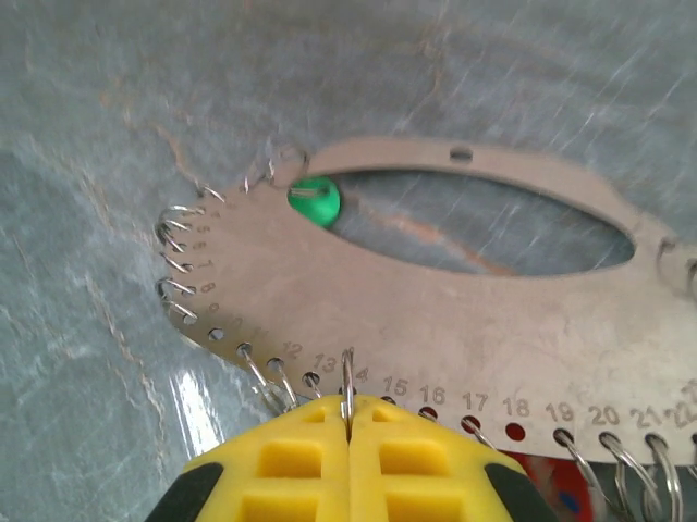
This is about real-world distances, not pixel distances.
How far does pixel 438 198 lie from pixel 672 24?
0.136 m

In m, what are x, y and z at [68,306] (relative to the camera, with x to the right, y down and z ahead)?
(-0.117, 0.020, 0.173)

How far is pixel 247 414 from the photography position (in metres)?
0.138

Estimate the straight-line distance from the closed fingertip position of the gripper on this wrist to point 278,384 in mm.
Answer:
25

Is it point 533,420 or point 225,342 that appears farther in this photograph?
point 225,342

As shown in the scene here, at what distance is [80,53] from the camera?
0.270 metres

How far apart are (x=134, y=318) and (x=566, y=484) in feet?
0.498

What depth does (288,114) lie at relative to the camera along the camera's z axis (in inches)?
8.03

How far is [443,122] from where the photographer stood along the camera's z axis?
0.183m

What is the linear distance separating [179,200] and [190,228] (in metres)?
0.047

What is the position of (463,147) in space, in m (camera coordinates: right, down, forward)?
(0.044, -0.044, 0.170)

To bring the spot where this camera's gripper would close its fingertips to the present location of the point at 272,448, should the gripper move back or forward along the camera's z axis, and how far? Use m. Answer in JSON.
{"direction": "back", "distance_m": 0.022}

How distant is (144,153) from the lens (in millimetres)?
210

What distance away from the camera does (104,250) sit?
7.24 inches

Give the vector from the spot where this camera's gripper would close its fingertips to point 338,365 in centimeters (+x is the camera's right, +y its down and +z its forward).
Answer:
(-0.4, -0.7, 1.7)

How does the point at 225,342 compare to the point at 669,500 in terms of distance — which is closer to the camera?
the point at 669,500

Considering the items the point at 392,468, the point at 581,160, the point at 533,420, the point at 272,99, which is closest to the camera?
the point at 392,468

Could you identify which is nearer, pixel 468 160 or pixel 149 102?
pixel 468 160

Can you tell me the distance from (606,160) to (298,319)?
0.423ft

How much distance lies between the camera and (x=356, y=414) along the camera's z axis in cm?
8.0

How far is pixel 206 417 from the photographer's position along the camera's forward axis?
0.140 metres

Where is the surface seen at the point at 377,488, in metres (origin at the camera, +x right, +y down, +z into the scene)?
(0.003, 0.032, 0.058)

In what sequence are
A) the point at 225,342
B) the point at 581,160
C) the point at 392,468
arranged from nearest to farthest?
the point at 392,468 < the point at 225,342 < the point at 581,160

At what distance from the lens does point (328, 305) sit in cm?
12.4

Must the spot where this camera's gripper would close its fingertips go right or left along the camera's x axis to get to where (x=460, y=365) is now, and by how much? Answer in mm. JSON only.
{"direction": "right", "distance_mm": 26}

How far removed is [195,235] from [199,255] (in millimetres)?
11
